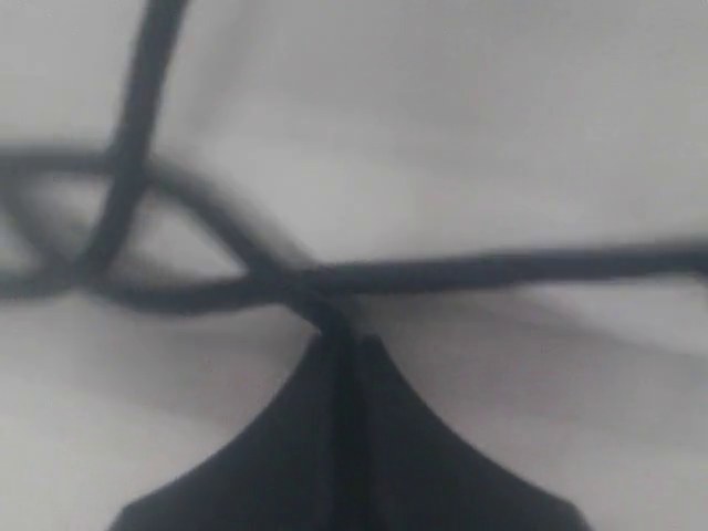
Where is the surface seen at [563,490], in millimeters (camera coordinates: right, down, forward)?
(47, 56, 122)

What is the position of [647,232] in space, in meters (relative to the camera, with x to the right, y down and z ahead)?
(0.060, -0.002, 0.111)

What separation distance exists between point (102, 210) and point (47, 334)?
0.034 meters

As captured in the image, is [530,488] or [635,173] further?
[635,173]

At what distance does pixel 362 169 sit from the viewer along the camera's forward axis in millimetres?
117

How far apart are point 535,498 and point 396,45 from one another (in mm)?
86

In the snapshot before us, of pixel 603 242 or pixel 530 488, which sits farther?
pixel 603 242

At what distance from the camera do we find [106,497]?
0.137m

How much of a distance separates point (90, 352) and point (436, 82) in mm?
102

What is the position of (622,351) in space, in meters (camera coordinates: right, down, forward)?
(0.057, 0.023, 0.116)

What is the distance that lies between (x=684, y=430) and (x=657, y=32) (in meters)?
0.081

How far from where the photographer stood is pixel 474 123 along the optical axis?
11.2 centimetres

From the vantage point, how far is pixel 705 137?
0.106m

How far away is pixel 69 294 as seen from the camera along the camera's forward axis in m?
0.132

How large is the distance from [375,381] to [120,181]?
0.076m

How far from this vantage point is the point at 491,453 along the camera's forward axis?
124mm

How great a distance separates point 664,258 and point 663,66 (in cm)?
3.7

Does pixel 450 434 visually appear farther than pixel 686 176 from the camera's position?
No

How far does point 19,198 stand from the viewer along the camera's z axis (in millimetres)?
131

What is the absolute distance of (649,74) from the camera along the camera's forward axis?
10.6 cm

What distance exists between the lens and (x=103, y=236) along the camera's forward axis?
0.424 ft
